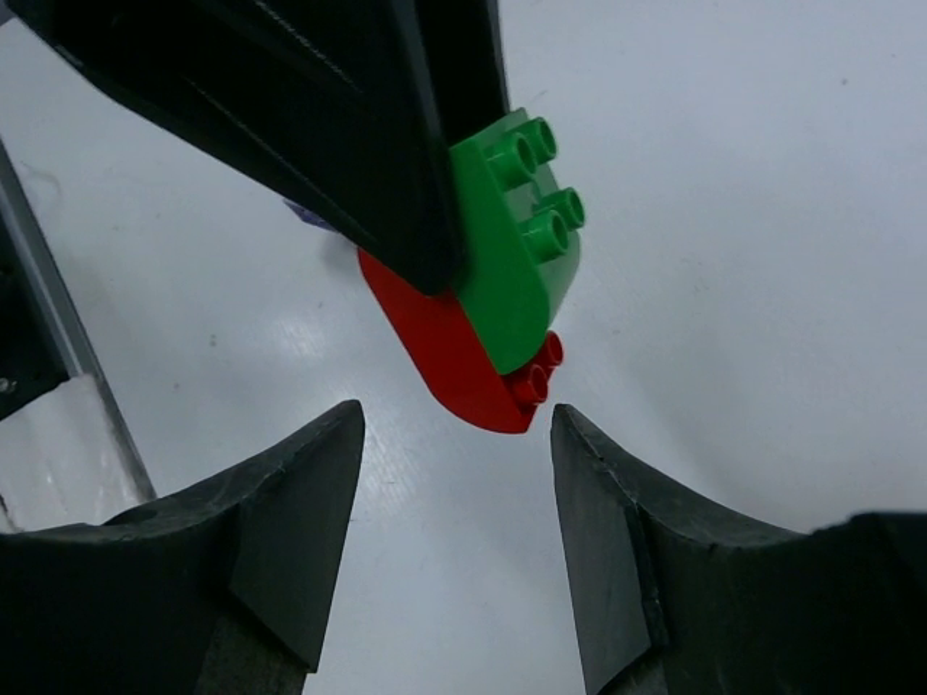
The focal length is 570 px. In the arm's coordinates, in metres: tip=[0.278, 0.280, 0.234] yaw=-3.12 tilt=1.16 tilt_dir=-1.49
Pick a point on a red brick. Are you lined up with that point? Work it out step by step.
Red brick: pixel (464, 364)
Where the gripper would land if lowered straight down: (454, 415)
Offset right in the image ≈ 0.007 m
Offset up in the image ≈ 0.008 m
Image right, in the arm's axes = (cos(yaw), sin(yaw)) = (cos(-3.12), sin(-3.12)) = (-1.000, -0.022)
Image up, in the arm's axes = (-sin(yaw), cos(yaw)) = (0.022, -1.000)
Move = offset right * image right + offset up * image up = 0.007 * (-1.000, -0.022) + 0.008 * (0.022, -1.000) = (-0.007, -0.008) m
Goal = tip + move = (0.278, 0.280) + (-0.007, -0.008) = (0.271, 0.272) m
Distance to move = sqrt((-0.007)^2 + (-0.008)^2) = 0.011 m
Lined up (within 0.02 m)? 0.011 < 0.02, so yes
